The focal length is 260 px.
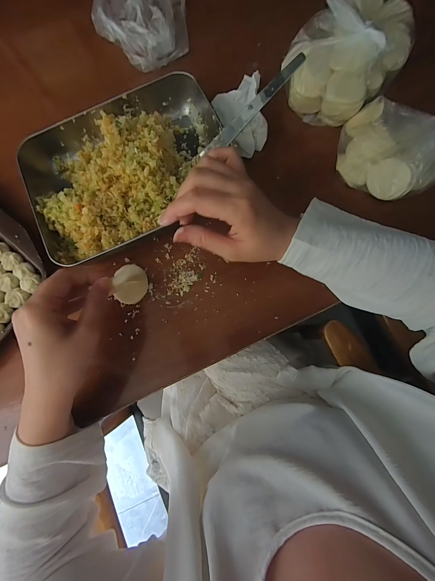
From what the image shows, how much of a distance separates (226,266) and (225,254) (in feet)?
0.24

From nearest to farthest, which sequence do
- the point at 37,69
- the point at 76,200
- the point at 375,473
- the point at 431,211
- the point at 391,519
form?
the point at 391,519
the point at 375,473
the point at 76,200
the point at 431,211
the point at 37,69

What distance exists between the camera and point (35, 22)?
1.941ft

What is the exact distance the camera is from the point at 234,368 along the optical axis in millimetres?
469

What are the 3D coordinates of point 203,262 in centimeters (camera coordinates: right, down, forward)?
(-1.8, -3.7, 33.2)

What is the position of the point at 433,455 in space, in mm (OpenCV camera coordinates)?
(184, 141, 218)

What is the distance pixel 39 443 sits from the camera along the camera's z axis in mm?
237

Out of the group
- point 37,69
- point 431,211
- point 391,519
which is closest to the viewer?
point 391,519

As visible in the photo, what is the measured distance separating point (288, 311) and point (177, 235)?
6.42 inches

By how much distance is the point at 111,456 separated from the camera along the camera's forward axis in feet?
3.53

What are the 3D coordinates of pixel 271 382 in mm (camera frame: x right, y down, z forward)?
(97, 166, 463)

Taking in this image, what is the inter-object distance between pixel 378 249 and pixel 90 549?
1.483 feet

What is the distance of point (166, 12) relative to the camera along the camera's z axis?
1.319ft

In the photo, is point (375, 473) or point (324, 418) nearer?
point (375, 473)

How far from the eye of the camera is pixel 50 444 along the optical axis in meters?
0.24

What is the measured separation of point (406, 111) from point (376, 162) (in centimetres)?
8.7

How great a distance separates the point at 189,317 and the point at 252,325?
7.8cm

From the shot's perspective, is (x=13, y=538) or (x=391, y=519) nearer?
(x=391, y=519)

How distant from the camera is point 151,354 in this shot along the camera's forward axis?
0.32 meters

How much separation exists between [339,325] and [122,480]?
3.721 ft

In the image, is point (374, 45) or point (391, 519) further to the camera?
point (374, 45)

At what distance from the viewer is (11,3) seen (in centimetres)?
55.5

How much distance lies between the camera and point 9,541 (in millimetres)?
243
